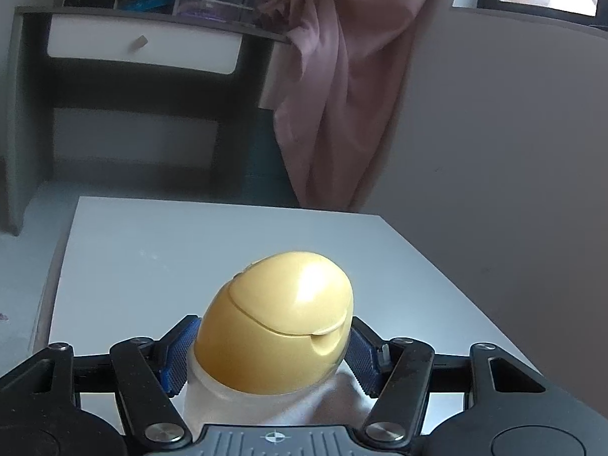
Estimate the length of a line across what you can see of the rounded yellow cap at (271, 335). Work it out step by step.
Actual size: about 4.4 cm
Endpoints: (260, 394), (288, 252)
Size in the image = sqrt((288 - 260)^2 + (394 - 252)^2) = 145 px
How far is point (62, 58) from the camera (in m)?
0.833
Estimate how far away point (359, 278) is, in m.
0.382
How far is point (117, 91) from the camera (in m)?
1.342
